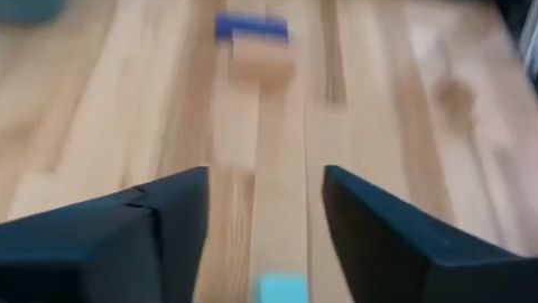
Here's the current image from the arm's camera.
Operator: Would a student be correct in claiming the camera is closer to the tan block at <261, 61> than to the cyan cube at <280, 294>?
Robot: No
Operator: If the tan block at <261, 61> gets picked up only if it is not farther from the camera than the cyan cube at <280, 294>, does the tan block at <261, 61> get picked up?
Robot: No
